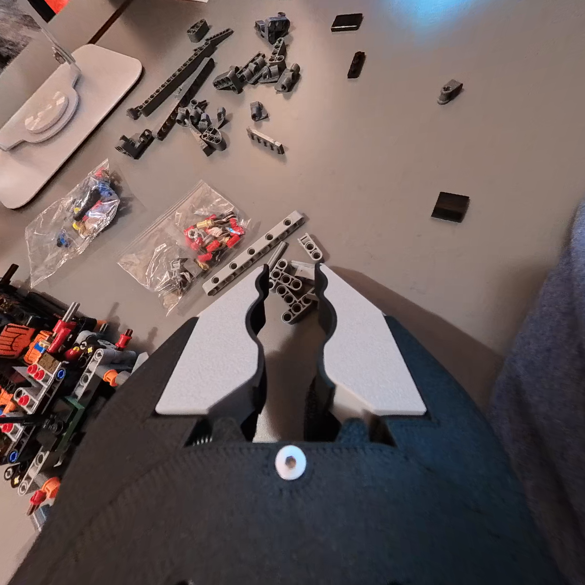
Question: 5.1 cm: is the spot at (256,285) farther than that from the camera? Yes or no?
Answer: yes

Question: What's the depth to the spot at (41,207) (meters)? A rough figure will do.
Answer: 0.26 m

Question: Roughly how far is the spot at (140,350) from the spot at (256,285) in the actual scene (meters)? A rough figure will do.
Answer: 0.12 m

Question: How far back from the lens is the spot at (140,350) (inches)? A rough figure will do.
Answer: 7 in

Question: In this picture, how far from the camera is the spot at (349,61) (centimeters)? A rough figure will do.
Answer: 21 cm

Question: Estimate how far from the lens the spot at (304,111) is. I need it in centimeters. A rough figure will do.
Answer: 21 cm

